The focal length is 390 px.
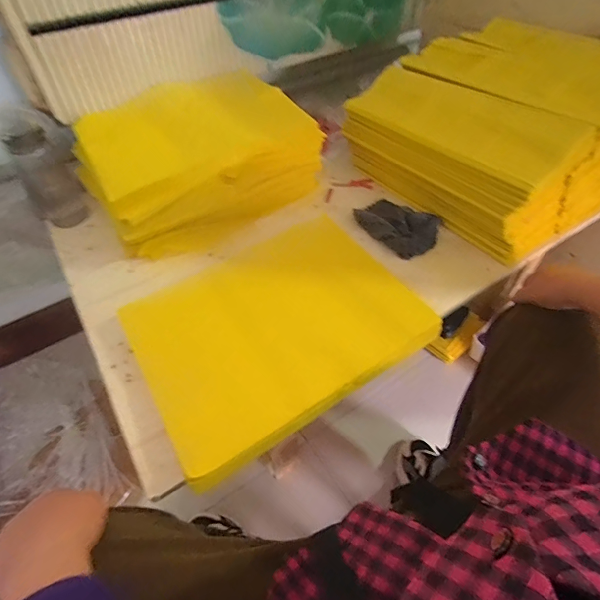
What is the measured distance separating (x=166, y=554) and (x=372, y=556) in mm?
189

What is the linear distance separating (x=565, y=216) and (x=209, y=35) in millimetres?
728

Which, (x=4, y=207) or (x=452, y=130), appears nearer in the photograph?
(x=452, y=130)

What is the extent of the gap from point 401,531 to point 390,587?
39 mm

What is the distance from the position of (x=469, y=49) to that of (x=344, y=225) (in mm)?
414

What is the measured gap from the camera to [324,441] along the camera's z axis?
85.9cm

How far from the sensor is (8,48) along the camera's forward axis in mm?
610

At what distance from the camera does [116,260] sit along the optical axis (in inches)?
26.65

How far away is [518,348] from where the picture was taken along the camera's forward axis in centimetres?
51.4

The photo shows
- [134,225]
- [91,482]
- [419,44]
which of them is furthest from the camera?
[419,44]

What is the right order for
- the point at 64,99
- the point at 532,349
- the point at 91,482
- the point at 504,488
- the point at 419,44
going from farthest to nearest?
the point at 419,44 > the point at 91,482 > the point at 64,99 > the point at 532,349 > the point at 504,488

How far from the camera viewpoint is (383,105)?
66.8 cm

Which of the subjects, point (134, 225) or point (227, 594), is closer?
point (227, 594)

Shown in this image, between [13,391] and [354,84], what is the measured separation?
1195 mm

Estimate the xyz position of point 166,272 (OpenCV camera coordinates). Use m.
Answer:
(-0.221, -0.046, 0.649)

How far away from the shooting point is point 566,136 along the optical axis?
53.0 cm

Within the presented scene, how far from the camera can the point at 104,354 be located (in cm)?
54.3

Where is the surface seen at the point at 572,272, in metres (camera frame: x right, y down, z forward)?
(0.333, -0.034, 0.480)

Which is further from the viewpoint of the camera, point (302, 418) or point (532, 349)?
point (532, 349)

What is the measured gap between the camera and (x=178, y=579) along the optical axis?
1.095ft

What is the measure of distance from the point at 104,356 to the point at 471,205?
0.585 metres

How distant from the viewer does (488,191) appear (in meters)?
0.570

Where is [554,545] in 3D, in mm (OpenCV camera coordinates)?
(123, 118, 190)
